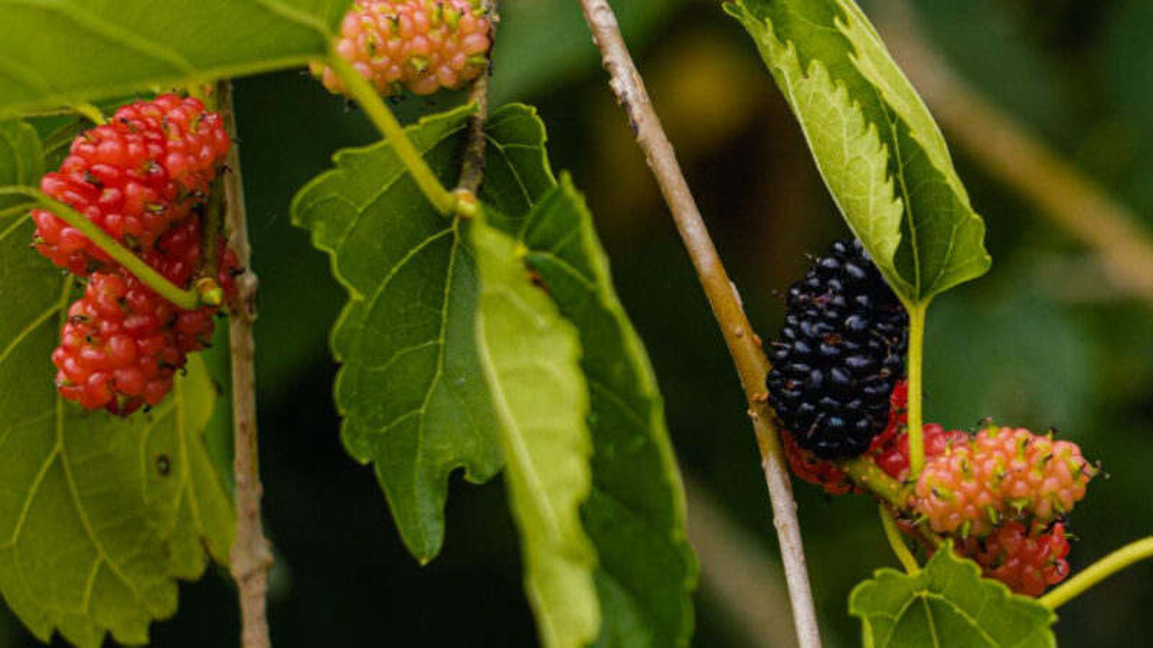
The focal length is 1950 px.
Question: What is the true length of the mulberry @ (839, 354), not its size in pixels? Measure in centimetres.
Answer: Around 2.3cm.

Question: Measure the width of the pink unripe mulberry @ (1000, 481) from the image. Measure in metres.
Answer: Around 0.010m.

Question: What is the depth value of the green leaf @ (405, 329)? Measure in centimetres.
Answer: Around 21.1cm.

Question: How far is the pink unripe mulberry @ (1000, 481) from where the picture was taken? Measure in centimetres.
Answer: Around 20.0cm.

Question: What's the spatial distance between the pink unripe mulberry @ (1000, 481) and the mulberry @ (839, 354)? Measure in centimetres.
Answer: Around 2.1cm.

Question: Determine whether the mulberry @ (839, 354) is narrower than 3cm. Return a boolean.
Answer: True

